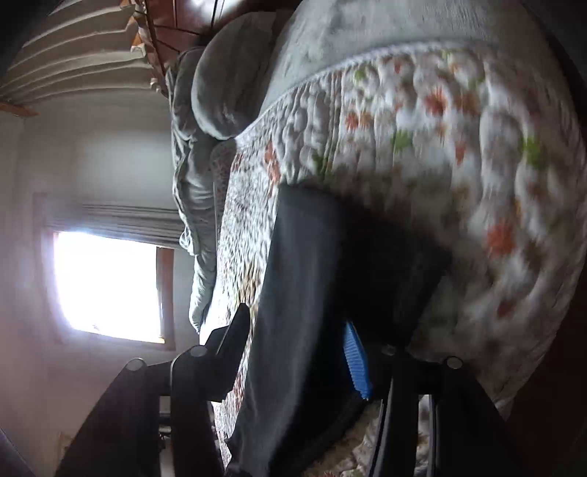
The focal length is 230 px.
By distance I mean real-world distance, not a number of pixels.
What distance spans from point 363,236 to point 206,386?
95mm

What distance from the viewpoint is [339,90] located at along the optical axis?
0.436 ft

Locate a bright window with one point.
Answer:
(106, 282)

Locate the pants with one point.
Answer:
(294, 294)

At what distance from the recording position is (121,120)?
149.3 centimetres

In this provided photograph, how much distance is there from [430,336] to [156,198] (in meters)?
2.27

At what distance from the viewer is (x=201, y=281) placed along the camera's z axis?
1.20 m

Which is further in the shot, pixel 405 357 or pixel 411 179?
pixel 411 179

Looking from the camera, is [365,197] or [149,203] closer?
[365,197]

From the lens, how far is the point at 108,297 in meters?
1.97

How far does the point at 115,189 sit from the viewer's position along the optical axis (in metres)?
1.63

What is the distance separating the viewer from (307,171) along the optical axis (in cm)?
17.0

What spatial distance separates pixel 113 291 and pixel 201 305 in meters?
1.59

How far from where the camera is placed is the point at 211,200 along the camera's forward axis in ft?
2.45

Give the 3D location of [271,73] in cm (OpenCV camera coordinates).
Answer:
(-4.4, -35.9, 35.2)

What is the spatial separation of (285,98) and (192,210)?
0.71m

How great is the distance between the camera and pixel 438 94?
0.07m

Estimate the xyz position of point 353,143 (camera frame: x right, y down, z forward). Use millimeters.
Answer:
(38, -67, 127)

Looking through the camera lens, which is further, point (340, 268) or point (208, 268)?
point (208, 268)
